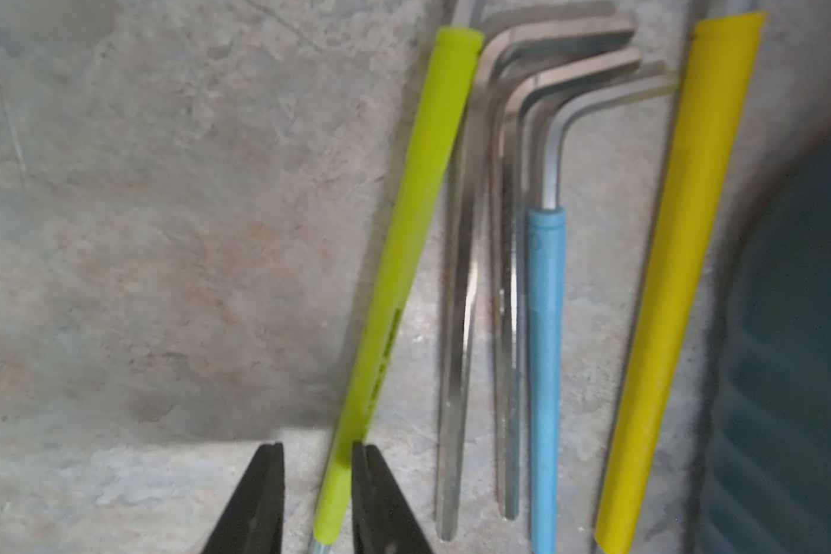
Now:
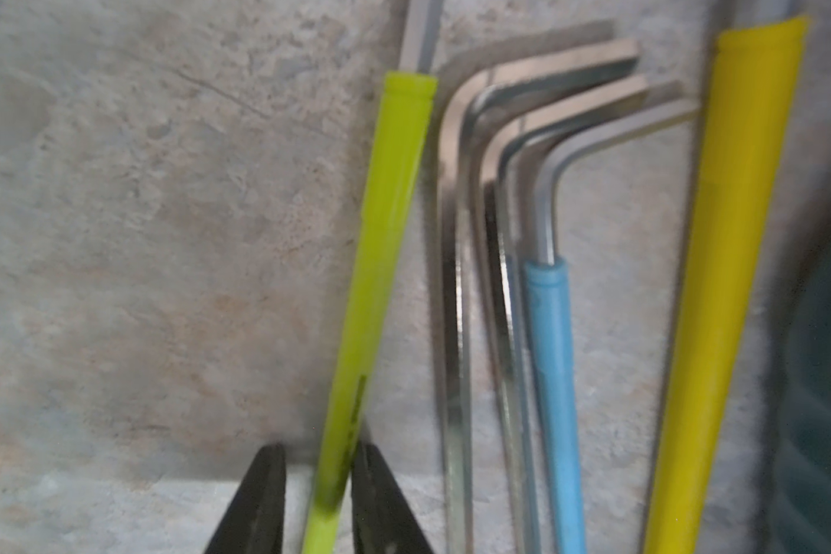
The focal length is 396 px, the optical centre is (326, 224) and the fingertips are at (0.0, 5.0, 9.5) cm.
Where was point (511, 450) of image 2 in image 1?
[500, 389]
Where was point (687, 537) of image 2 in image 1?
[638, 488]
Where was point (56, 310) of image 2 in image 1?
[91, 224]
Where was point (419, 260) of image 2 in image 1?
[440, 201]
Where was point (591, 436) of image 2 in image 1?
[567, 380]
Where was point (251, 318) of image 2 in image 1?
[282, 246]
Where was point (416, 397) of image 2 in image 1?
[422, 336]
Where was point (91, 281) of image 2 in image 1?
[131, 196]
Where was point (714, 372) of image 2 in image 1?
[671, 329]
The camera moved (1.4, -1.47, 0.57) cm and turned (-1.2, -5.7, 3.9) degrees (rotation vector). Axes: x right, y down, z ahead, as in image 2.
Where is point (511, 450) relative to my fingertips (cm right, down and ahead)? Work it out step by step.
In image 1: (500, 389)
Lens distortion: small
Corrected for the turn = (500, 389) rotated by (1.2, 5.7, -3.9) degrees = (559, 374)
Disparity in y = 374 − 450 = -76 px
Pixels from centre = 374 − 224 = 150 px
Depth = (focal length × move down − pixels from centre × move ahead) / disparity = (396 × (-1.47) − 150 × 0.57) / (-76) = (-582.12 − 85.5) / (-76) = -667.62 / (-76) = 8.8 cm
Right of the camera ≈ 4.1 cm
Down from the camera ≈ 4.7 cm
Offset = (right, down, depth) − fingertips = (4.1, 4.7, 8.8) − (0.0, 5.0, 9.5) = (4.1, -0.3, -0.7) cm
Between the fingers? maybe
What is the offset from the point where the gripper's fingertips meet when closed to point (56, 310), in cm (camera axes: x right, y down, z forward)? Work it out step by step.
In image 1: (91, 224)
Lens distortion: small
Corrected for the turn = (91, 224) rotated by (1.2, 5.7, -3.9) degrees = (142, 230)
Disparity in x = 142 − 56 = 86 px
Pixels from centre = 142 − 326 = -184 px
Depth = (focal length × move right − pixels from centre × move ahead) / disparity = (396 × 1.4 − (-184) × 0.57) / 86 = (554.4 − (-104.88)) / 86 = 659.28 / 86 = 7.7 cm
Right of the camera ≈ -5.2 cm
Down from the camera ≈ 1.5 cm
Offset = (right, down, depth) − fingertips = (-5.2, 1.5, 7.7) − (0.0, 5.0, 9.5) = (-5.2, -3.5, -1.8) cm
Between the fingers? no
